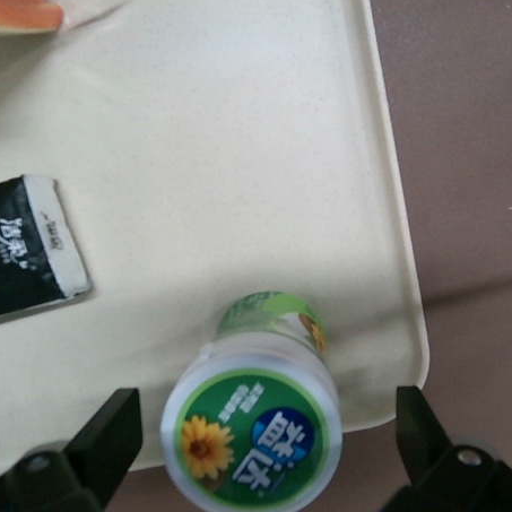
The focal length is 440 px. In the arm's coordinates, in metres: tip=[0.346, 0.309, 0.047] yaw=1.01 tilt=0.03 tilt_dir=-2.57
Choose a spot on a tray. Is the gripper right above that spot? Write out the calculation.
Tray: at (216, 140)
Where the gripper would land: (272, 391)
Offset right in the picture ≈ -0.028 m
Offset up in the picture ≈ 0.095 m
Picture right, in the arm's axes = (cos(yaw), sin(yaw)) = (cos(1.01), sin(1.01)) = (0.532, 0.847)
Picture up, in the arm's axes = (-sin(yaw), cos(yaw)) = (-0.847, 0.532)
Move = offset right × picture right + offset up × picture up = -0.028 × (0.532, 0.847) + 0.095 × (-0.847, 0.532) = (-0.095, 0.027) m
Goal = tip + move = (0.346, 0.309) + (-0.095, 0.027) = (0.251, 0.336) m
Length of the move = √((-0.095)² + 0.027²) = 0.099 m
Lined up (within 0.02 m)? 0.099 ≥ 0.02, so no
